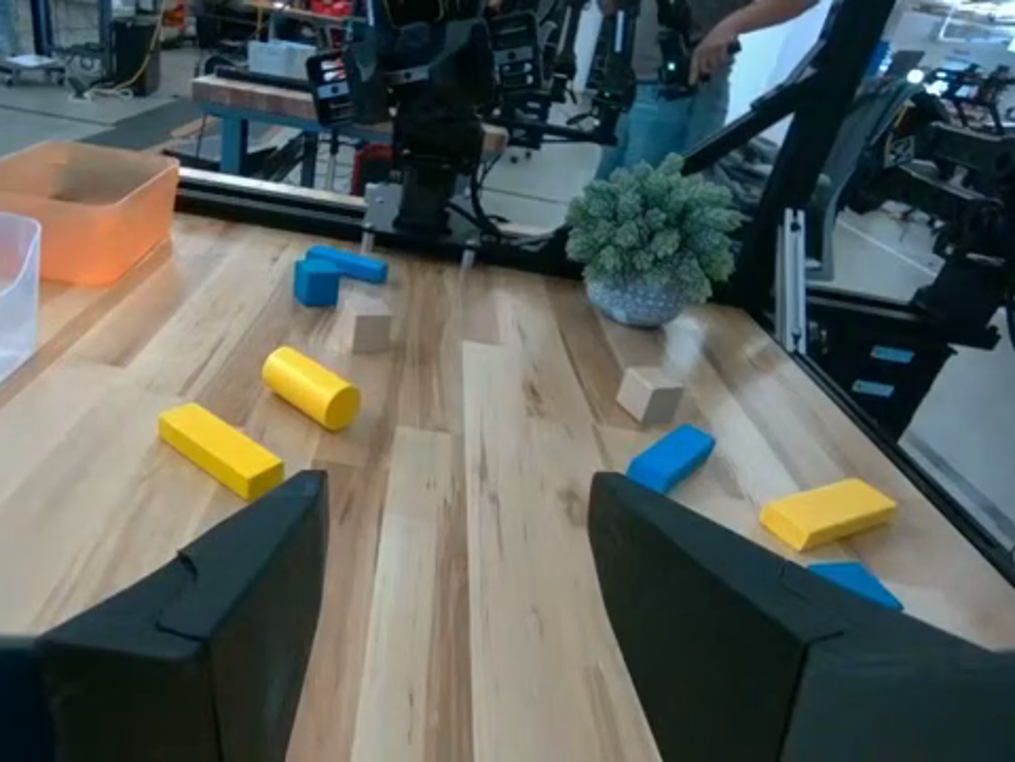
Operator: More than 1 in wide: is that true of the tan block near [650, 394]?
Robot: yep
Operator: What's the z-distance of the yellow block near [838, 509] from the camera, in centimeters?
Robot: around 40.2 cm
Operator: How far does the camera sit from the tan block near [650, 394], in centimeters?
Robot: around 47.8 cm
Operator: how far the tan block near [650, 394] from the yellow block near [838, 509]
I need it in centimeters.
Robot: around 13.2 cm
